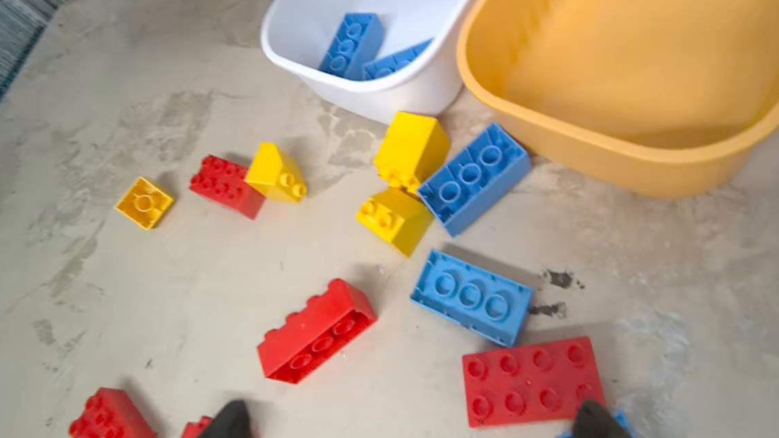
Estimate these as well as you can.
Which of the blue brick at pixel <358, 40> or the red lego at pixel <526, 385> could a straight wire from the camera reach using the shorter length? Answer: The red lego
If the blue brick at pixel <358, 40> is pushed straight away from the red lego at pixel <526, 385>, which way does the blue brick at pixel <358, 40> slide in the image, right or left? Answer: Left
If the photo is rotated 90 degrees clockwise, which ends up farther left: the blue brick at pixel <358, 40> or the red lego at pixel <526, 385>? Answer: The red lego
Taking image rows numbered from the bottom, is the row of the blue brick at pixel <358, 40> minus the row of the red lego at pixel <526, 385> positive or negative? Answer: Positive
